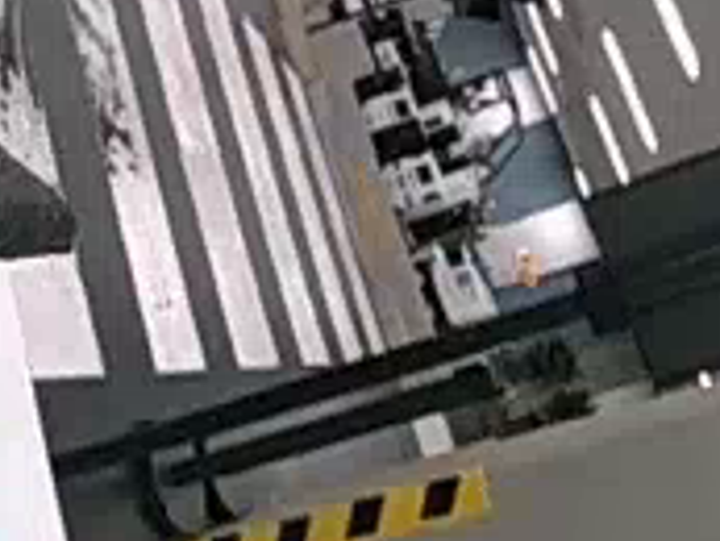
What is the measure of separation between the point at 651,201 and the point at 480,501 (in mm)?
941

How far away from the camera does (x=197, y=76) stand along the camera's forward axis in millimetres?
3952

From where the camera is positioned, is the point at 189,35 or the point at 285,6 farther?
the point at 285,6

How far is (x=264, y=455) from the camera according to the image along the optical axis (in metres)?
2.382

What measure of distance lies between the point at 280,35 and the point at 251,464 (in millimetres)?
4779

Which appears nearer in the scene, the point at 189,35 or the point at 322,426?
the point at 322,426

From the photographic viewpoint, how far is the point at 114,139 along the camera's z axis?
276.1 cm

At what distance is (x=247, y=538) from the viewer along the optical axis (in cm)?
231.0

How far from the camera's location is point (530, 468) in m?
2.196

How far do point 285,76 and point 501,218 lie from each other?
304.0 cm

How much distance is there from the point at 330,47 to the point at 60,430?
5.977m

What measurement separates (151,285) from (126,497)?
74.7cm

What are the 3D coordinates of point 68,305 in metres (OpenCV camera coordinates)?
(-0.716, 0.086, 2.169)

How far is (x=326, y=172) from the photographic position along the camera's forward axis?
6.552 metres

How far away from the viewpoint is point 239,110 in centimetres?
449.9

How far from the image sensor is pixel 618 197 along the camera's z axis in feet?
5.204

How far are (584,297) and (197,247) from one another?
199.9 centimetres

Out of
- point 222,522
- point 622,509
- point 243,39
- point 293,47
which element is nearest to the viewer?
point 622,509

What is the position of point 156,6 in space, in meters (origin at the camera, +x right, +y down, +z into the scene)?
(-0.858, -1.110, 3.644)

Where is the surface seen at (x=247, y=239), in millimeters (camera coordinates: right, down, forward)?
(-500, -141, 3933)

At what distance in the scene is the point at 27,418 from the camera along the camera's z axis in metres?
0.461

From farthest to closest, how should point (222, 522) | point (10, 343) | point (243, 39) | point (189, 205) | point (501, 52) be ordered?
point (501, 52) > point (243, 39) > point (189, 205) > point (222, 522) > point (10, 343)

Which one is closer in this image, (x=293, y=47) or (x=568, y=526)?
(x=568, y=526)
